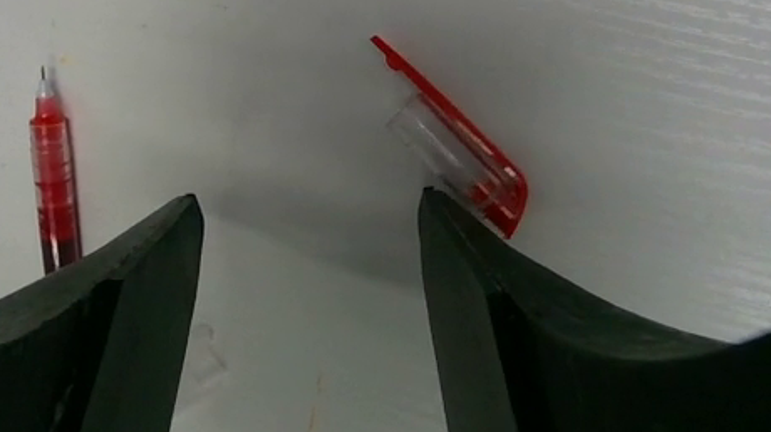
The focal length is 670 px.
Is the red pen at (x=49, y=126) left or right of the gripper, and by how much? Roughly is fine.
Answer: Left 3 in.
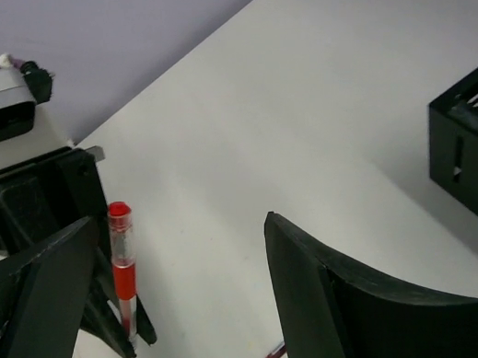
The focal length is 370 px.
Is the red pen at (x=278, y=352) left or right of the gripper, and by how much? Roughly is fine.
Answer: Right 4 in.
